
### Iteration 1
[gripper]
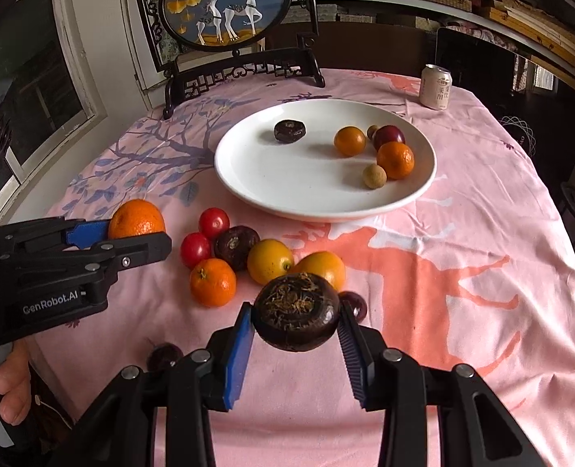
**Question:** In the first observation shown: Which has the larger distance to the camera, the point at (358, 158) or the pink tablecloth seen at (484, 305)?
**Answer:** The point at (358, 158)


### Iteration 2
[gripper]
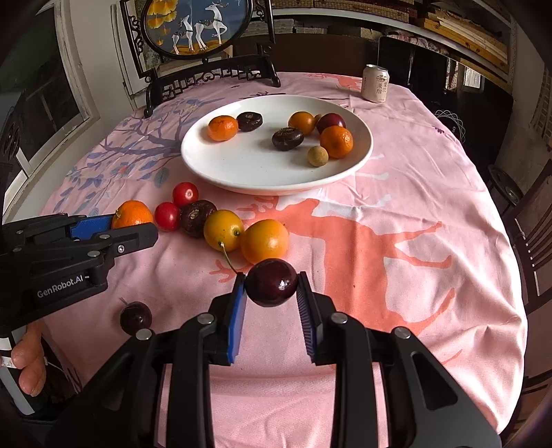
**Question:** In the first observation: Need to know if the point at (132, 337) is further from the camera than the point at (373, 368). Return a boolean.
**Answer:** True

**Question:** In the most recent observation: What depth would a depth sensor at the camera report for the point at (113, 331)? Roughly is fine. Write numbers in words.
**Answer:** Fourteen centimetres


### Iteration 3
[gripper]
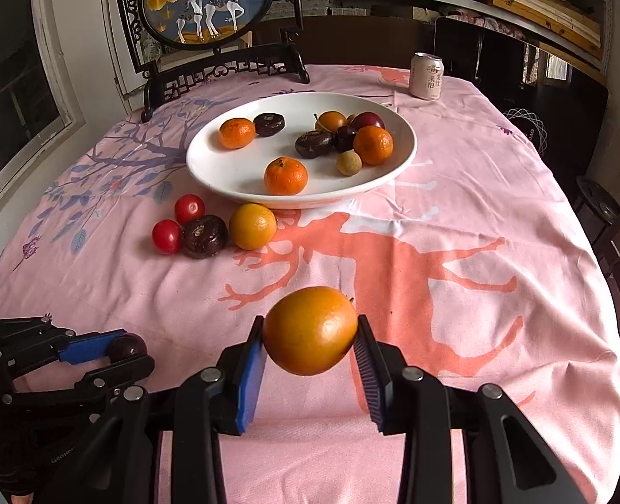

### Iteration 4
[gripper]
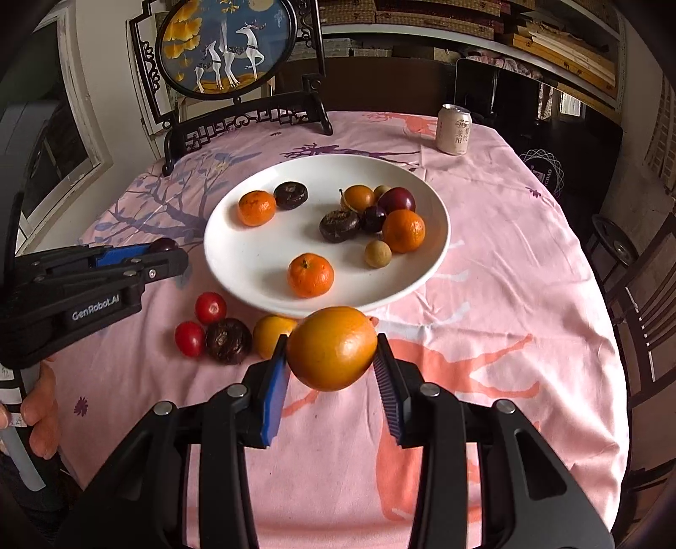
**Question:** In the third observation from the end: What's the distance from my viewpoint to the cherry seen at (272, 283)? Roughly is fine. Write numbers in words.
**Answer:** Eleven centimetres

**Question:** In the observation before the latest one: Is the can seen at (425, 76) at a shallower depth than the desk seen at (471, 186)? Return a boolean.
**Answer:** False


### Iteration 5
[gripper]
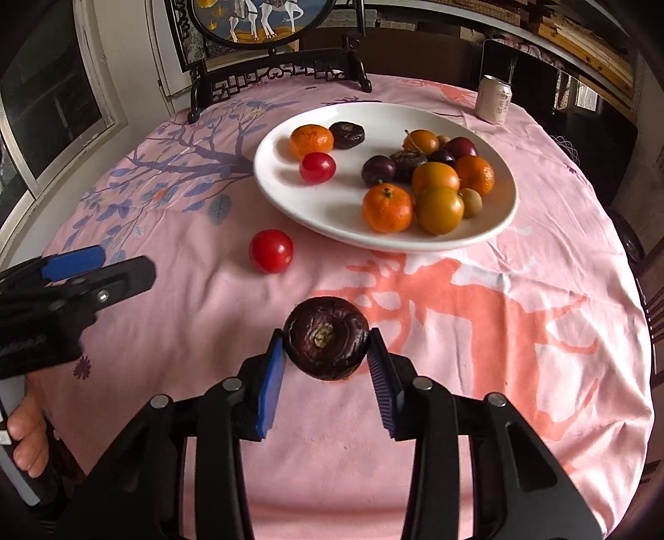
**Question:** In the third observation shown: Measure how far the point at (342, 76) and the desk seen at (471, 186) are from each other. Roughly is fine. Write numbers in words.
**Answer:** Forty-five centimetres

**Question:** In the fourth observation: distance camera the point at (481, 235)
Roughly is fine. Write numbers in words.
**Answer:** Twenty-six centimetres

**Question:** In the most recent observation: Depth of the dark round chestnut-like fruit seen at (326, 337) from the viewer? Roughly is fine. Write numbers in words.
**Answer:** Eleven centimetres

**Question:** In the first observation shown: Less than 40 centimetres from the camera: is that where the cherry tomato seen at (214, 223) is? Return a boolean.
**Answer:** True

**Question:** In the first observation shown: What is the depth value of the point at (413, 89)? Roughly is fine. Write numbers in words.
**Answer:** Forty-seven centimetres

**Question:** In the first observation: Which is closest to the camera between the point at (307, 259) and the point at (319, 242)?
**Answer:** The point at (307, 259)

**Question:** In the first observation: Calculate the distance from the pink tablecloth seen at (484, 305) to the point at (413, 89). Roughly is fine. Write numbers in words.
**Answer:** Fifty-four centimetres

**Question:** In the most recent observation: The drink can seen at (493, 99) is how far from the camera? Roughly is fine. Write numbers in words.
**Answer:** Thirty centimetres

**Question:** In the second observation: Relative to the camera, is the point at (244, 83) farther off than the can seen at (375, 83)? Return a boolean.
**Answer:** True

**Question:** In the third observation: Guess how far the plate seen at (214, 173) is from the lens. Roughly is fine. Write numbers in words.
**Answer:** Twenty-seven centimetres

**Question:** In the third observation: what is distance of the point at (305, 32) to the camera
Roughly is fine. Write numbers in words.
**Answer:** Ninety-three centimetres

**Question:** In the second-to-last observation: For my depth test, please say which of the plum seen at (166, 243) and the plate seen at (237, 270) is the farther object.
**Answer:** The plate

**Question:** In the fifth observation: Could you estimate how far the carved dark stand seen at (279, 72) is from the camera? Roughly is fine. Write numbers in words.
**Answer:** Forty-three centimetres

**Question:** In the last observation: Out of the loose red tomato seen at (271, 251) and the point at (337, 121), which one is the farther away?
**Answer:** The point at (337, 121)

